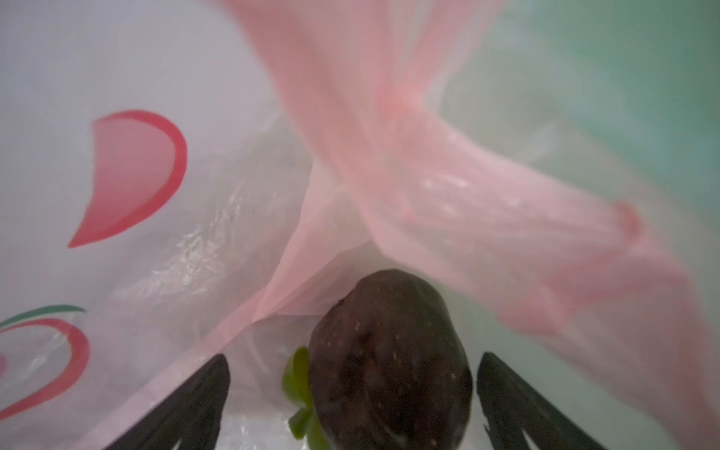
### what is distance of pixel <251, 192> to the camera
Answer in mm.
134

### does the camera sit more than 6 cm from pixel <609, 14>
yep

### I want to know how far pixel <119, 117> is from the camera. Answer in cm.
14.1

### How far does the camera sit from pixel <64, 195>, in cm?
13.4

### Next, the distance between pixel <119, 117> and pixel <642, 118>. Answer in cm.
29.1

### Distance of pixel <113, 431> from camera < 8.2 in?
yep

